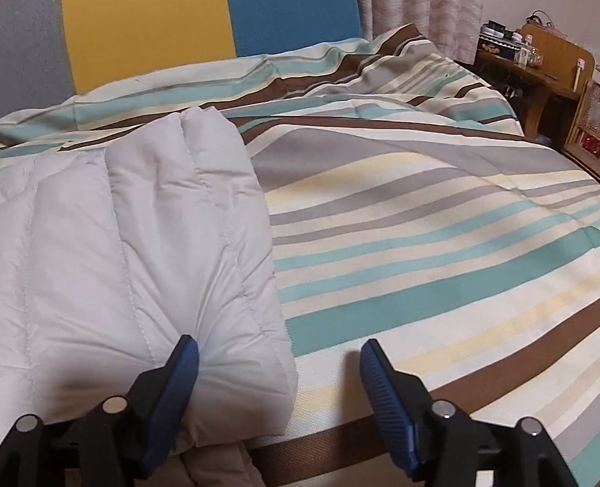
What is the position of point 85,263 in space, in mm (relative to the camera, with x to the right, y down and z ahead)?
(-84, 6, 105)

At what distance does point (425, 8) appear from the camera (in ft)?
2.751

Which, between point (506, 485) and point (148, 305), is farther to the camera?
point (148, 305)

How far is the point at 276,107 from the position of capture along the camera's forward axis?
1.487ft

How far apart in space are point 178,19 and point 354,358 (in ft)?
2.531

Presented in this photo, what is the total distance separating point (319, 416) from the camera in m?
0.110

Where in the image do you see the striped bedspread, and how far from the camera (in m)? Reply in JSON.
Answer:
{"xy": [460, 256], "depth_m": 0.171}

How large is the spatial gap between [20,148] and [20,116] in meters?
0.129

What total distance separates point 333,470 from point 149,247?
4.29 inches

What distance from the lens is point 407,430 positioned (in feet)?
0.221

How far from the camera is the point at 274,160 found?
0.207m

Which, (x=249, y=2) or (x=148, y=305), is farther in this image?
(x=249, y=2)

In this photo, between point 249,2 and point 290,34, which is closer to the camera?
point 249,2

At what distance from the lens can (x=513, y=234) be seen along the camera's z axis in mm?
174

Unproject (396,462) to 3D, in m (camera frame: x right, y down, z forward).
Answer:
(0.027, 0.056, 0.067)

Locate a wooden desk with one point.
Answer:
[534, 68]

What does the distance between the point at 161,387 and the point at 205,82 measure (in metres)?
0.701

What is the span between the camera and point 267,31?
66.7 cm

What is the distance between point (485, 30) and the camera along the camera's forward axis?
1.117m
